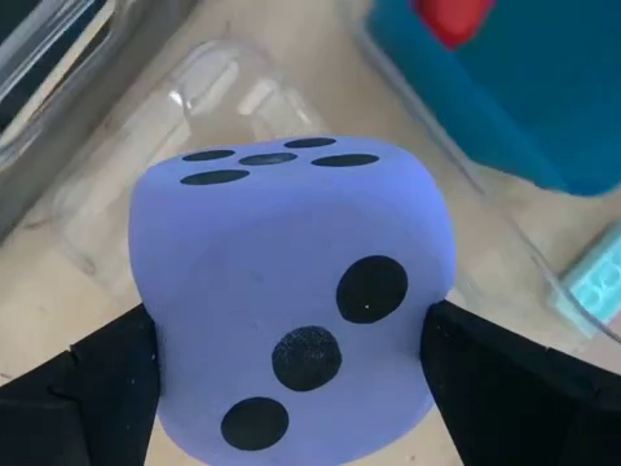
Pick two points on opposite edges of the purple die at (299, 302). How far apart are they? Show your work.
True size ≈ 6.8 cm
Opposite edges: (152, 316), (449, 289)
Size in the image = √((449 − 152)² + (316 − 289)²) = 298 px
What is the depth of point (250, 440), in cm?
10.1
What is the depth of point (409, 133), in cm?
21.6
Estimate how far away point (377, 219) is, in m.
0.087
